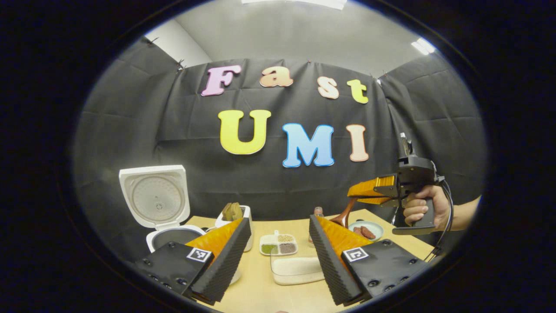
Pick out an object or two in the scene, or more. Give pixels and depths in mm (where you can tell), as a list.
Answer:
- bench [260, 295]
- wooden spoon [343, 215]
- rice cooker [167, 234]
- white toaster [247, 213]: 601 mm

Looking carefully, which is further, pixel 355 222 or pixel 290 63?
pixel 290 63

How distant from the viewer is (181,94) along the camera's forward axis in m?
0.806

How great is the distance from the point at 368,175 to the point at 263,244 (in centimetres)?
93.0

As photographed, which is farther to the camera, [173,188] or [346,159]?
[346,159]

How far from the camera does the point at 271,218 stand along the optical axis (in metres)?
0.907

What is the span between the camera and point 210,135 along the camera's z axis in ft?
2.791

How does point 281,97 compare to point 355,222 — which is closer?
point 355,222

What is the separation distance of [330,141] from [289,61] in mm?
842

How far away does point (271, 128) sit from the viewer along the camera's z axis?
90.5 centimetres

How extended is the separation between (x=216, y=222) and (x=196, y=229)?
100 millimetres

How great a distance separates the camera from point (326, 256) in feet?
0.236

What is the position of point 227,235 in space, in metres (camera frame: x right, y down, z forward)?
(-0.046, 0.077, 0.099)

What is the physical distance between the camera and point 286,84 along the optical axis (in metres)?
0.916

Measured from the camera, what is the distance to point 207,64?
2.723 feet

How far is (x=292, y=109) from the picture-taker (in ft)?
3.005

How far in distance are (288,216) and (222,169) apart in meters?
0.592

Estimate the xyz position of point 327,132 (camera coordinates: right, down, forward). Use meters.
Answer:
(0.337, -0.212, 0.916)
